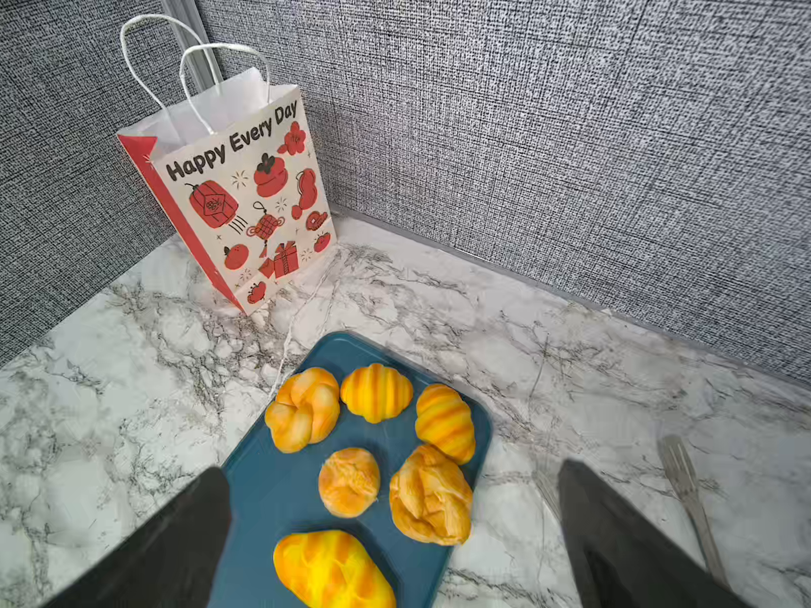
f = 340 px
- The gripper should back off from the blue tray at pixel 274,499; which way should it move sideways? Answer in JSON.
- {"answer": "right"}
- To reach the bread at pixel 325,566, does the gripper need to move down or up in the image? Answer in JSON.
- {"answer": "down"}
- Quick question: does the bread need to move left to line up with the motionless gripper? Answer in JSON.
- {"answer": false}
